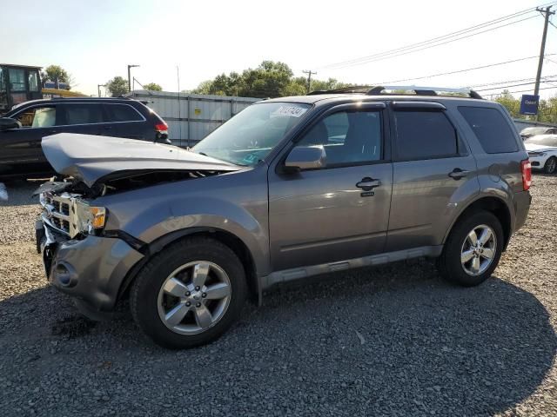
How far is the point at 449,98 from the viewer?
14.4 feet

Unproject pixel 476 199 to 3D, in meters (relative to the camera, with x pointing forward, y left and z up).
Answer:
(4.23, -1.90, 0.09)

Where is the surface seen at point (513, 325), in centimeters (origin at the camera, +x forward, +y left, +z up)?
(367, -196, -97)

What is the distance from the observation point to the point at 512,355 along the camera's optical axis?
10.5 ft

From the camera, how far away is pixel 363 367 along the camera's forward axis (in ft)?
9.83

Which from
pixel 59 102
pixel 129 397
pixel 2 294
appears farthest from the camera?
pixel 59 102

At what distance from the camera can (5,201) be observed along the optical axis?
7.85 meters

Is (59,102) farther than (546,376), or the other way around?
(59,102)

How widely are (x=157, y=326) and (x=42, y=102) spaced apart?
7541 mm

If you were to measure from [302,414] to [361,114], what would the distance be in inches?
96.8

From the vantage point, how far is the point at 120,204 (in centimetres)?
285

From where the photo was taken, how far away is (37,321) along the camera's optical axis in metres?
3.46

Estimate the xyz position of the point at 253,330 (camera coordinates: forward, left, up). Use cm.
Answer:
(346, 19, -96)

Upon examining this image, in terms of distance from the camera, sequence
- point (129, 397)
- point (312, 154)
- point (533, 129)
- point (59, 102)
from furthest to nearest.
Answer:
1. point (533, 129)
2. point (59, 102)
3. point (312, 154)
4. point (129, 397)

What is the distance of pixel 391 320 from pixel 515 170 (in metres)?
2.15

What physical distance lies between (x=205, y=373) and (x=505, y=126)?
152 inches

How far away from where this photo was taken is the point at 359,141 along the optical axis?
3.79 m

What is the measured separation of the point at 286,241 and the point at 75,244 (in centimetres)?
148

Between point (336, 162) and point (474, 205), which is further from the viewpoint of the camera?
point (474, 205)

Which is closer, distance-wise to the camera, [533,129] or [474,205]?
[474,205]

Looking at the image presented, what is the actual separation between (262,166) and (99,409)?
6.22ft

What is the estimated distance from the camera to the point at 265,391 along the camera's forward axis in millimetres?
2721

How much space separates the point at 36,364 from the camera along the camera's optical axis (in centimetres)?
291
